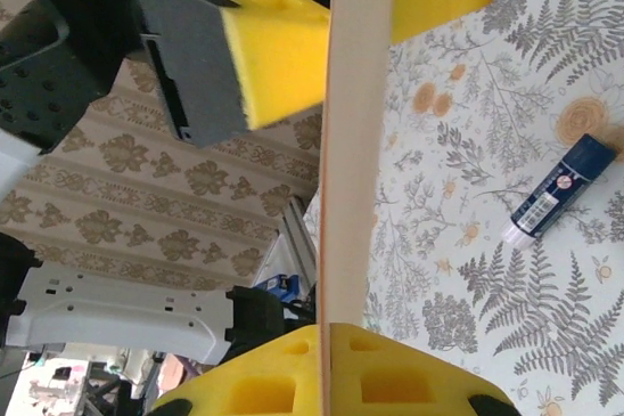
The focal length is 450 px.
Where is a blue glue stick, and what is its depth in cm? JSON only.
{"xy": [584, 163], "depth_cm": 30.6}
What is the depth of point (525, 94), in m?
0.398
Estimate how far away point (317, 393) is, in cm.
6.4
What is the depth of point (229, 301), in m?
0.473
